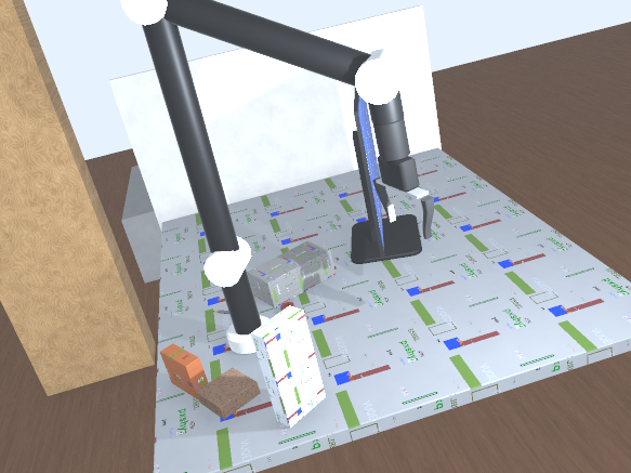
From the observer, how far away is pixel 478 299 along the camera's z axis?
1287mm

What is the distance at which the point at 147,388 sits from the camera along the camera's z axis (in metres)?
2.346

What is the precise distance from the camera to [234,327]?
51.17 inches

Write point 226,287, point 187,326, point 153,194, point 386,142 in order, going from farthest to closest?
point 153,194
point 187,326
point 226,287
point 386,142

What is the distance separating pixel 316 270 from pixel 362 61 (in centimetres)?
57.9

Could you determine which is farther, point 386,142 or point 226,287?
point 226,287

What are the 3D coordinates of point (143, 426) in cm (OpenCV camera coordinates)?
(-56.5, 62.6, 215.1)

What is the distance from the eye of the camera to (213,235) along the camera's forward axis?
1196 mm

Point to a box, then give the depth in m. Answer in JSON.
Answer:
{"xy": [227, 393], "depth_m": 1.142}

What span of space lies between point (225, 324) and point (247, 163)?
0.748 metres

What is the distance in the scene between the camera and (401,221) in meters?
1.666

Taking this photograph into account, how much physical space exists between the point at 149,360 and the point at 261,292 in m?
1.175

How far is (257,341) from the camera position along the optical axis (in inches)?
39.83

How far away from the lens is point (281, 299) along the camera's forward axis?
143.2 cm

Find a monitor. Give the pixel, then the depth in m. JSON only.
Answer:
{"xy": [396, 232], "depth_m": 1.615}

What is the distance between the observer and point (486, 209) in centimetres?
164.6

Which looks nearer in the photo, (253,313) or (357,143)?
(253,313)

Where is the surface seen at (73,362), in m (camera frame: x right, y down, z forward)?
(-0.883, 0.458, 2.397)

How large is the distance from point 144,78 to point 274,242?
61.9cm
